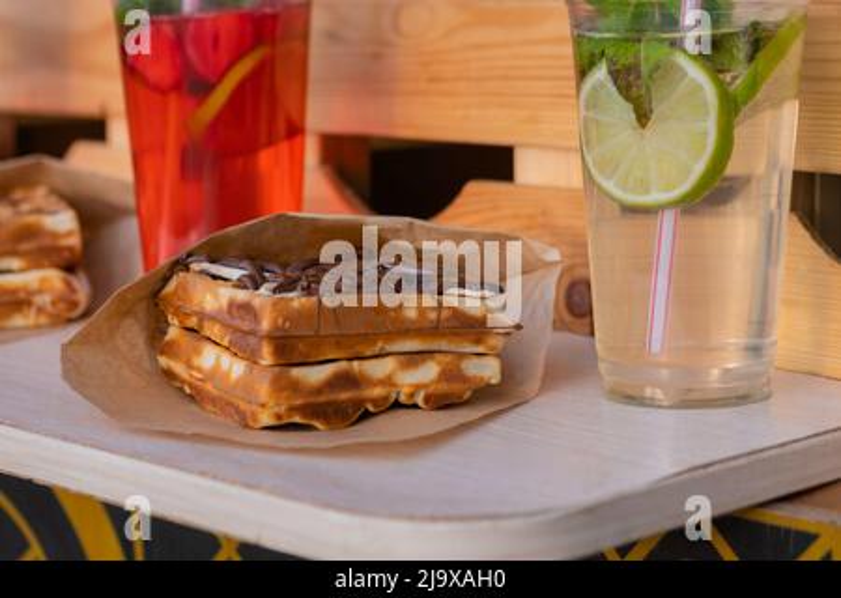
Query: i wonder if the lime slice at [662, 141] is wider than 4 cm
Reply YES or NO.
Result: YES
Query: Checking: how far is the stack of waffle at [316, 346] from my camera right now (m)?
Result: The depth is 0.886 m.
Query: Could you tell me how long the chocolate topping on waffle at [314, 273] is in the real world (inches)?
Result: That's around 4.8 in.
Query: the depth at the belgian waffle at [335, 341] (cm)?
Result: It's 88.9 cm away.
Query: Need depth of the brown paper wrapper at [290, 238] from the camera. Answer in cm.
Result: Estimated at 96.3 cm.
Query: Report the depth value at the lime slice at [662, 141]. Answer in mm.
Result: I'd estimate 890 mm.
